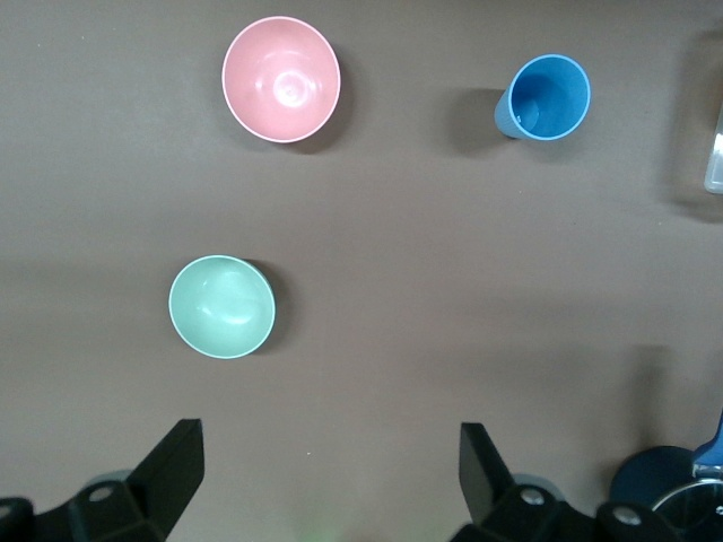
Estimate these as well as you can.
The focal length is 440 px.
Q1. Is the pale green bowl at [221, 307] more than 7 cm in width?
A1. Yes

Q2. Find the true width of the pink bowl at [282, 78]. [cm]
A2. It measures about 13.5 cm.

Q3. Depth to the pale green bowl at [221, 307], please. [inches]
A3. The depth is 23.6 in.

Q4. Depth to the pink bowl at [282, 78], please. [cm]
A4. I'd estimate 53.3 cm.

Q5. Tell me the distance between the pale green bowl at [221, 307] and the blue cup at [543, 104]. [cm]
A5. Best guess: 49.0 cm.

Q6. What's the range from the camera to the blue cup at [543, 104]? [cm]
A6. 52.8 cm, roughly.

